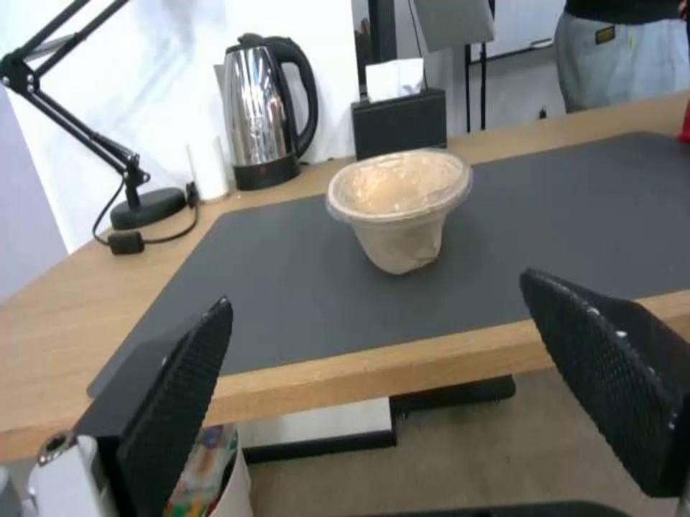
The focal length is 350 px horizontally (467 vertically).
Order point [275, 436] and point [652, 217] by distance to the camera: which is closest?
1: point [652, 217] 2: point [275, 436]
1: point [652, 217]
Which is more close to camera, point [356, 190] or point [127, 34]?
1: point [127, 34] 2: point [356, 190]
2: point [356, 190]
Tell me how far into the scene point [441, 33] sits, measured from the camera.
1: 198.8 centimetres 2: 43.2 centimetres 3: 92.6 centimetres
1: 198.8 centimetres
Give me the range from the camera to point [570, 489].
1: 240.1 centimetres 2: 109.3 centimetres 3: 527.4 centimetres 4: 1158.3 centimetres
2: 109.3 centimetres
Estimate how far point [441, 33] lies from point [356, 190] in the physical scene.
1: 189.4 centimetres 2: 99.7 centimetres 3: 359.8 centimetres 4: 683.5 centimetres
1: 189.4 centimetres
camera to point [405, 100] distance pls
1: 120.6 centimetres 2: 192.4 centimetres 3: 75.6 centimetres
3: 75.6 centimetres
